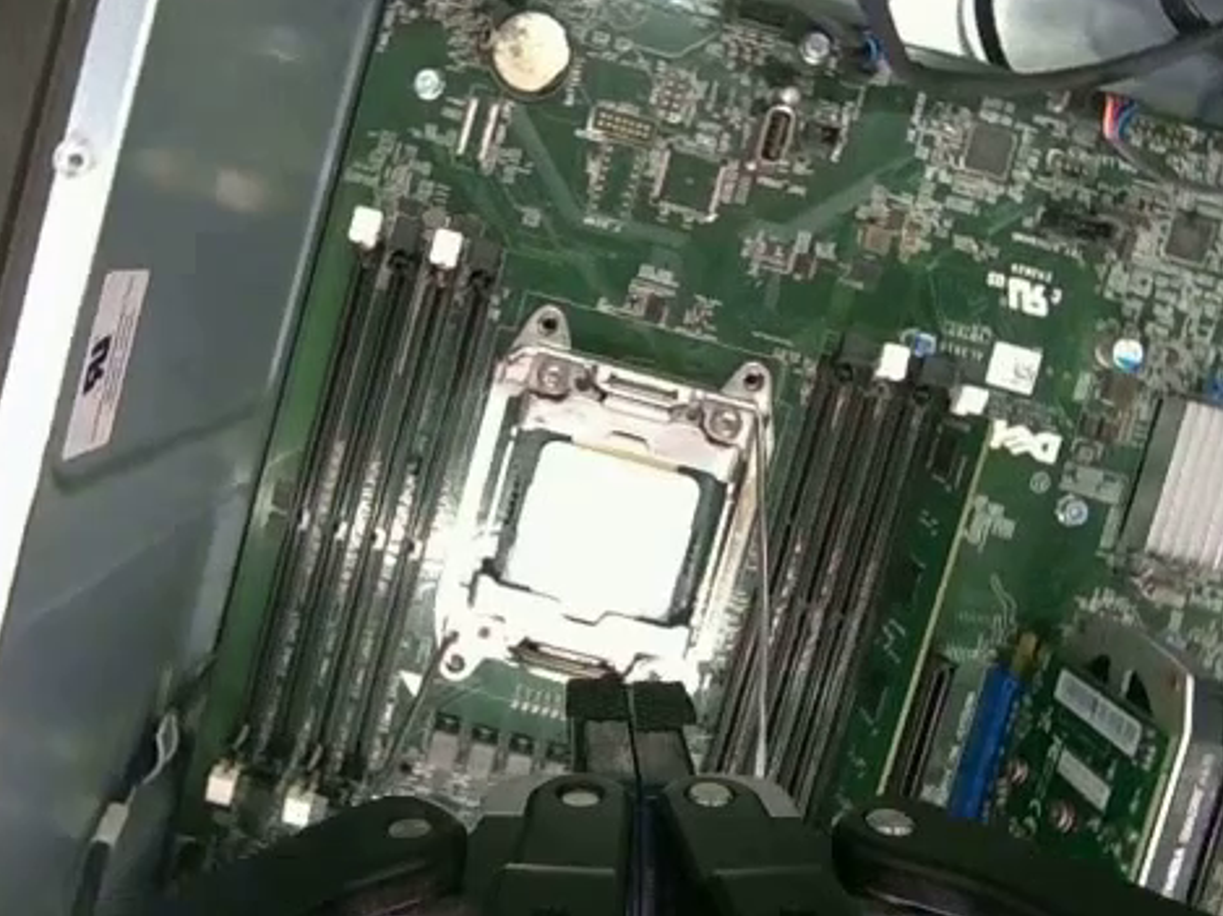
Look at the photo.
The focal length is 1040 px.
> Estimate depth: the cpu.
(a) 27.0 centimetres
(b) 15.2 centimetres
(a) 27.0 centimetres
> Estimate depth: the motherboard.
(a) 27.4 centimetres
(b) 19.1 centimetres
(a) 27.4 centimetres
> How much is the width of the cpu?
(a) 9.2 centimetres
(b) 4.5 centimetres
(b) 4.5 centimetres
> Give the 3D distance separating the motherboard @ x=989, y=210 and the cpu @ x=598, y=533.
(a) 13.5 centimetres
(b) 6.8 centimetres
(a) 13.5 centimetres
